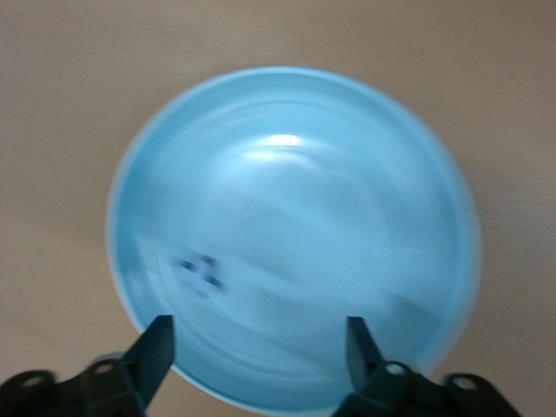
How much do the fingers need to go left or right to get in line with the blue plate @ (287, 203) in mm? Tell me briefly.
Around 14 millimetres right.
Along the gripper's pointing direction, how far is the fingertip plane from the blue plate in mm? Tell me briefly.
Still 40 millimetres.
Up or down from the gripper's aim in the wrist cam: how far to the blue plate in mm? Answer in a sentence.
I'd say 64 millimetres up.
